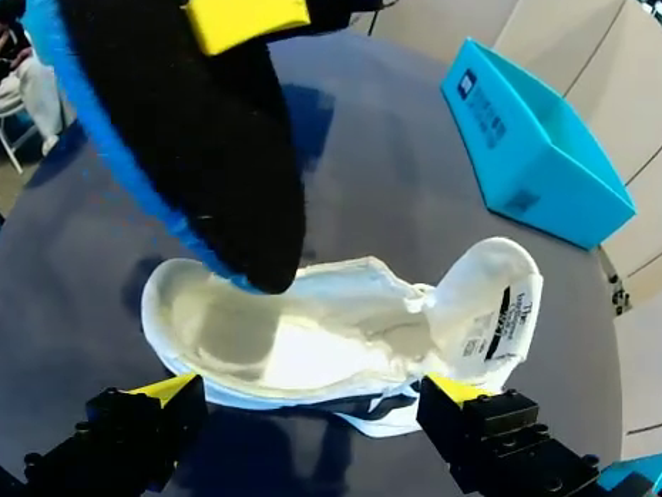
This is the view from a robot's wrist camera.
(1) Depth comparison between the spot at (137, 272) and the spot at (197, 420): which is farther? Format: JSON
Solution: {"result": "spot at (137, 272)"}
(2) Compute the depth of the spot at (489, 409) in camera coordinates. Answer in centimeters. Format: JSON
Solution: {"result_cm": 7}
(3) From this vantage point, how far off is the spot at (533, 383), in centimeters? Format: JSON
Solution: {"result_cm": 26}
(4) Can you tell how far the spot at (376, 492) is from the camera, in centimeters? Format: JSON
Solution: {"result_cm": 18}
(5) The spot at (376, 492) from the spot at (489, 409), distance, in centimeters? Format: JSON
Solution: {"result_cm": 19}
